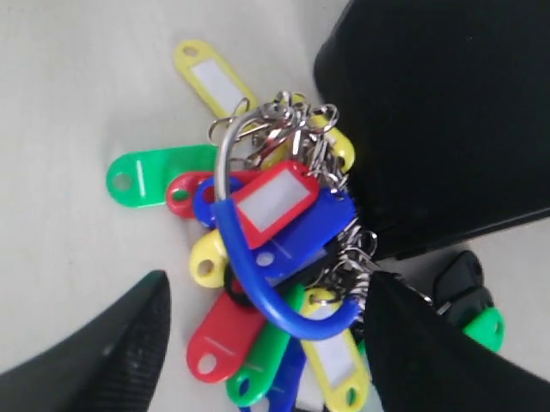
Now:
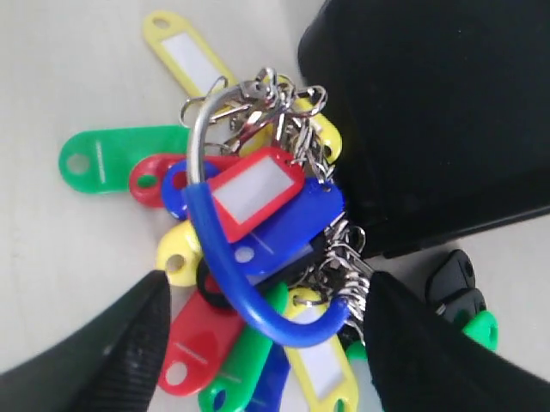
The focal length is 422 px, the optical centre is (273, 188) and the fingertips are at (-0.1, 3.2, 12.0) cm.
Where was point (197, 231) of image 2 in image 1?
[224, 239]
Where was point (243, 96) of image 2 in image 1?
[263, 117]
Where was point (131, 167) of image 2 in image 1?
[167, 184]
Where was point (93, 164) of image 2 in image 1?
[135, 182]
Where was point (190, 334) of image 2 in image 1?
[218, 329]
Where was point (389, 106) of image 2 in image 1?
[396, 119]
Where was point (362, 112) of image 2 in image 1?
[372, 125]
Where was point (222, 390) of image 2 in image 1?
[246, 378]
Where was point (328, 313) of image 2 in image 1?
[341, 310]
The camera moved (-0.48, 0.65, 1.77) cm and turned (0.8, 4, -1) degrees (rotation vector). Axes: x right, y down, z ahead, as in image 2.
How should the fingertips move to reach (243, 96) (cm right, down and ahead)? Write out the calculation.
In image 1: (263, 117)
Lens distortion: small
With the camera's turn undone = (263, 117) rotated by (-0.8, -4, 1) degrees = (235, 122)
Parallax in y = 122 - 96 = 26 px
Pixels from centre = 122 - 188 = -66 px
Depth = (focal length * move down - pixels from centre * move ahead) / parallax = (422 * 0.65 - (-66) * 1.77) / 26 = (274.3 - (-116.82)) / 26 = 391.12 / 26 = 15.0 cm
Right of the camera = (x - centre x) * depth / focal length = (243 - 273) * 15.0 / 422 = -1.1 cm
Down from the camera = (y - centre y) * depth / focal length = (96 - 188) * 15.0 / 422 = -3.3 cm
From the fingertips = (right, down, depth) - fingertips = (-1.1, -3.3, 15.0) - (-0.1, 3.2, 12.0) = (-1.0, -6.5, 3.0) cm
Between the fingers? no
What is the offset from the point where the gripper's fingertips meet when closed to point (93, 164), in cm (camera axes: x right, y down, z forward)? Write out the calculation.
In image 1: (135, 182)
Lens distortion: small
With the camera's turn undone = (135, 182) rotated by (-0.8, -4, 1) degrees = (102, 185)
Parallax in y = 185 - 164 = 21 px
Pixels from centre = 185 - 188 = -3 px
Depth = (focal length * move down - pixels from centre * move ahead) / parallax = (422 * 0.65 - (-3) * 1.77) / 21 = (274.3 - (-5.31)) / 21 = 279.61 / 21 = 13.3 cm
Right of the camera = (x - centre x) * depth / focal length = (93 - 273) * 13.3 / 422 = -5.7 cm
Down from the camera = (y - centre y) * depth / focal length = (164 - 188) * 13.3 / 422 = -0.8 cm
From the fingertips = (right, down, depth) - fingertips = (-5.7, -0.8, 13.3) - (-0.1, 3.2, 12.0) = (-5.6, -4.0, 1.3) cm
Between the fingers? no
